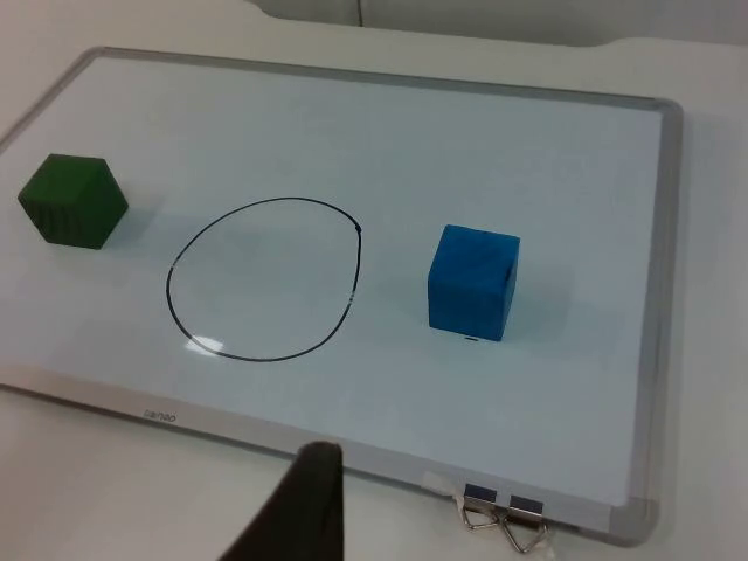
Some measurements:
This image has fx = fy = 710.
the blue cube at <473, 282> width, estimated:
5.3 cm
the green cube at <70, 199> depth from viewpoint:
51.1 cm
the black hand-drawn circle vs the binder clip farther:
The black hand-drawn circle
the black hand-drawn circle_width:
13.9 cm
3D dist the blue cube at <473, 282> to the binder clip at <497, 514>:
13.2 cm
the blue cube at <473, 282> depth (from camera):
42.2 cm
